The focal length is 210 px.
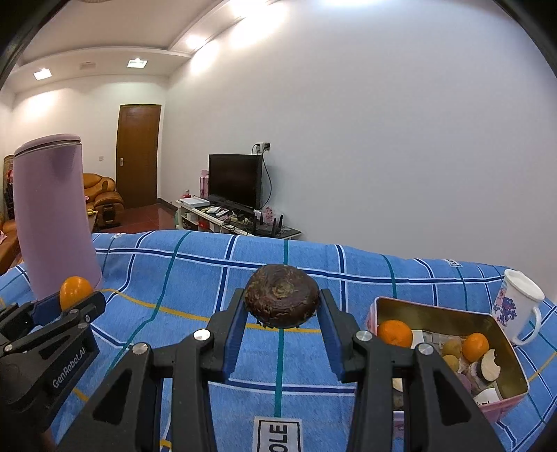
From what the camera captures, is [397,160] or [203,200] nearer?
[397,160]

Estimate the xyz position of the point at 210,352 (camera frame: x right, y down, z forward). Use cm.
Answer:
(-2.7, 4.2, 6.9)

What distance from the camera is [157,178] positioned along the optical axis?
12.279ft

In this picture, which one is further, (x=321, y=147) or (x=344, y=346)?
(x=321, y=147)

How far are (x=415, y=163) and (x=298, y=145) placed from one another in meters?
0.847

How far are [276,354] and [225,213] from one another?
1.735 metres

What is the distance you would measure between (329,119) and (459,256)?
118.9cm

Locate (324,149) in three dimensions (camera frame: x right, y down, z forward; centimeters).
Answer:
(29.7, -61.7, 135.0)

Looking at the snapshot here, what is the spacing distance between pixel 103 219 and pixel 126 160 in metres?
1.565

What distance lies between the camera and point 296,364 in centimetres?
18.5

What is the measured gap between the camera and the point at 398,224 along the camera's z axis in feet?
3.689

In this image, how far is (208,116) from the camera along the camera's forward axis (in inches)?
87.16

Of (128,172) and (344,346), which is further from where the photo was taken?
(128,172)

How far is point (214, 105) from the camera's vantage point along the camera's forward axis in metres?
2.100

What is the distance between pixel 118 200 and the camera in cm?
241.8

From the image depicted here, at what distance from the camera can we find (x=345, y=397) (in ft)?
0.484

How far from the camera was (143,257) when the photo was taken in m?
0.272

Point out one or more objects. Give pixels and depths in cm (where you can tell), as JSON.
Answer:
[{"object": "dark brown round fruit", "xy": [281, 295], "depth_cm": 10.6}, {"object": "white printed mug", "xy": [518, 306]}, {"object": "pink tin box", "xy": [435, 315], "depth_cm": 20.6}]
